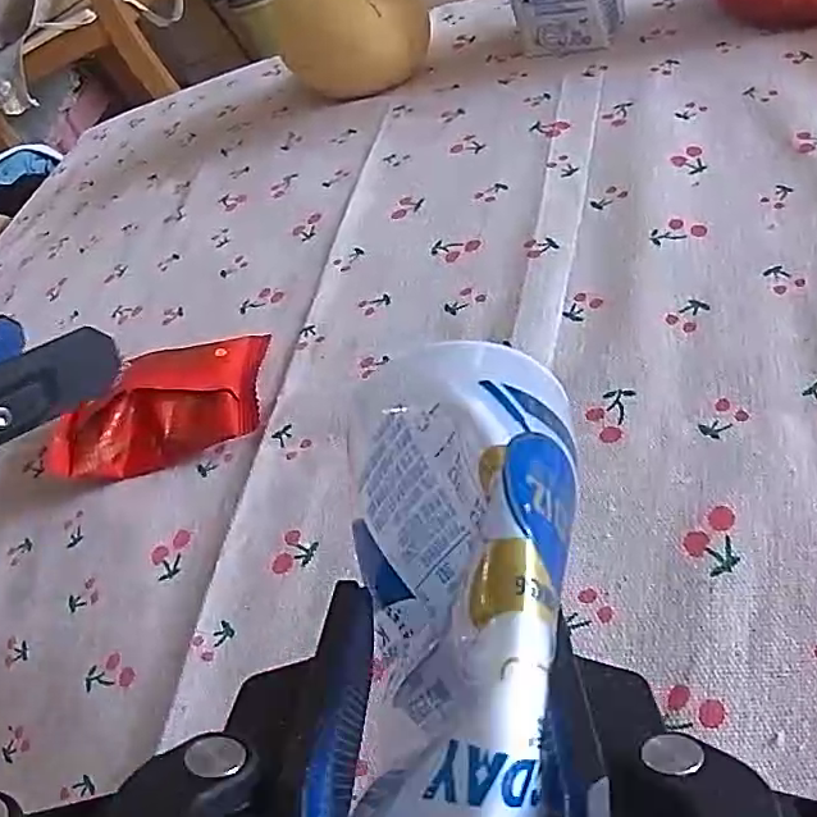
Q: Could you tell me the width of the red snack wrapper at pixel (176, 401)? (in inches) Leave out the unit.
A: 1.5
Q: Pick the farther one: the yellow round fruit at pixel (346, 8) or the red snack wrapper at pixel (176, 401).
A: yellow round fruit
